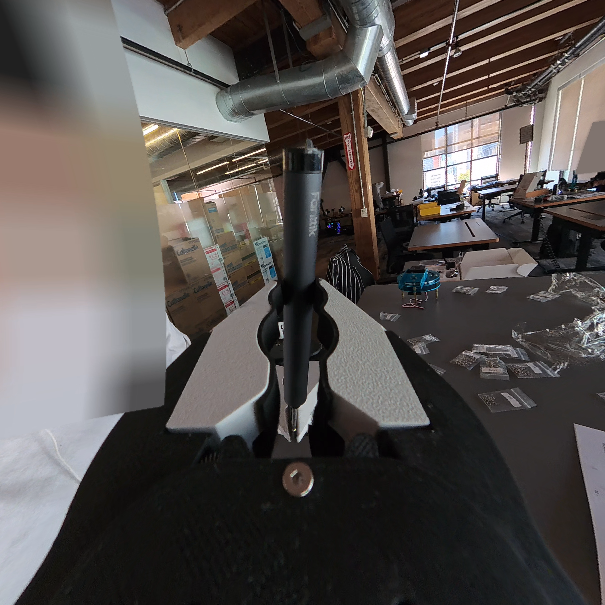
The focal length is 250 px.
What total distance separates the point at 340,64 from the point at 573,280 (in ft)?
9.666

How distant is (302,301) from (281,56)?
172.17 inches

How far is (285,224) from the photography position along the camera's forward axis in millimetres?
115

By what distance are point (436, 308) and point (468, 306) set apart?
7.9 cm

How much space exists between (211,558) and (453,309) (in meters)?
0.786

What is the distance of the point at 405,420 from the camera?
2.55 inches

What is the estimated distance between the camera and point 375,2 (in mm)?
2044

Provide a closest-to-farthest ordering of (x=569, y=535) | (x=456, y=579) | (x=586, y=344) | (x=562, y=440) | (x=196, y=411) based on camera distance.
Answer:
(x=456, y=579) → (x=196, y=411) → (x=569, y=535) → (x=562, y=440) → (x=586, y=344)

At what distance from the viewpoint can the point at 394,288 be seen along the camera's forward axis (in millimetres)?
918

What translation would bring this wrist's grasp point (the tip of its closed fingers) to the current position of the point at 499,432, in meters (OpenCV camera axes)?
(0.280, 0.196, 0.205)

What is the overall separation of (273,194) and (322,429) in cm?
435.5

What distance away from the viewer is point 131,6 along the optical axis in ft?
7.152

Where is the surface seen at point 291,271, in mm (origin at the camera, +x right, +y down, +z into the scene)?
(-5, -15, 124)

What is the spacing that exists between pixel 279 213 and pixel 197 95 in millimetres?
1896

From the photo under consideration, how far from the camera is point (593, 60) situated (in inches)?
193.80

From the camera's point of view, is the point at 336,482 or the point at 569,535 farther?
the point at 569,535

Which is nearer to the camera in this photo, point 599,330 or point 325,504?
point 325,504

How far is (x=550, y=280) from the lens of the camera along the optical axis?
0.729m

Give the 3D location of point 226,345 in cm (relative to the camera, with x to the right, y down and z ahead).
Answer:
(-2.7, 1.5, 8.9)

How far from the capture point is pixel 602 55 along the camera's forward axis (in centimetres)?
475.2

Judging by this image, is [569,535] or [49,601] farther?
[569,535]

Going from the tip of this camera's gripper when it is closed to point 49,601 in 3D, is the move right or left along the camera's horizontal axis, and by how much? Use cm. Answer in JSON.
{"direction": "left", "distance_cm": 3.8}

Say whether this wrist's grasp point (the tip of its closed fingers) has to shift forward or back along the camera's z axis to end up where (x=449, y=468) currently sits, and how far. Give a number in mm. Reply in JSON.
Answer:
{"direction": "back", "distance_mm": 98}

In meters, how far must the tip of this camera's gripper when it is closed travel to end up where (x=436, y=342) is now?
0.533

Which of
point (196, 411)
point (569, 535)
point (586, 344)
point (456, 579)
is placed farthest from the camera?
point (586, 344)

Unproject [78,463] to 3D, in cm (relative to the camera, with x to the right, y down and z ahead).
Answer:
(-24.0, 17.2, 27.3)

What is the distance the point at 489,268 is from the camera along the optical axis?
1.448 metres
